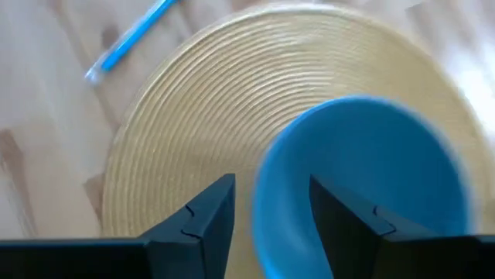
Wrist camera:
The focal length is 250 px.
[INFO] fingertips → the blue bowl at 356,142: 0.115 metres
